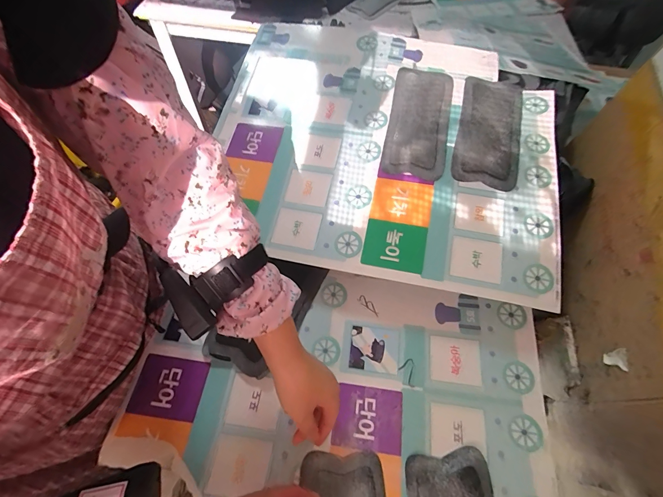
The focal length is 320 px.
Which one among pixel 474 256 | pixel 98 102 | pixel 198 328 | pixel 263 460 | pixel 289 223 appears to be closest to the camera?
pixel 98 102

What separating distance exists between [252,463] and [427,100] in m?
0.586

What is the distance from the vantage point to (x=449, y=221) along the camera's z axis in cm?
47.0

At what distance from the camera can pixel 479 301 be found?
47.2 centimetres

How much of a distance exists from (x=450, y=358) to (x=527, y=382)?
0.099 m

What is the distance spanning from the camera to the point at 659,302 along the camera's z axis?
1.083 ft

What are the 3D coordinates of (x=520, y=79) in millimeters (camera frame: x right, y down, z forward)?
(339, -304, 579)

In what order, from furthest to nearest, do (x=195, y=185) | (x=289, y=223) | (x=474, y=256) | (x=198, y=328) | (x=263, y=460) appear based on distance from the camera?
1. (x=289, y=223)
2. (x=474, y=256)
3. (x=263, y=460)
4. (x=198, y=328)
5. (x=195, y=185)

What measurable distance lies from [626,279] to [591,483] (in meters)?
0.240

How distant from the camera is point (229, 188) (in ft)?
0.961

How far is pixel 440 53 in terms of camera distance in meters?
0.629

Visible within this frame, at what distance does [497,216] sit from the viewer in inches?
18.28

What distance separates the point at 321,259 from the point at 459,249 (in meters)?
0.194

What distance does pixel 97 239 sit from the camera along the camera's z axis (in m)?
0.214

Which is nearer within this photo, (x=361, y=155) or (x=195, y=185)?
(x=195, y=185)

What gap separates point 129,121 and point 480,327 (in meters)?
0.468

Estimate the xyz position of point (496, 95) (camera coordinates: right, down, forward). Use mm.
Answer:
(276, -256, 538)

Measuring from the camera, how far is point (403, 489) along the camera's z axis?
36.9 centimetres

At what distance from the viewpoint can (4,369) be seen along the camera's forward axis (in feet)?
0.522

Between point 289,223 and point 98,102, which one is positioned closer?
point 98,102

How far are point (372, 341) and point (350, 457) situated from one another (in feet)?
0.472

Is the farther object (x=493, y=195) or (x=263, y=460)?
(x=493, y=195)

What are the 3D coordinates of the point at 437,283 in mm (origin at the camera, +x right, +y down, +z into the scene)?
(144, 48, 439)
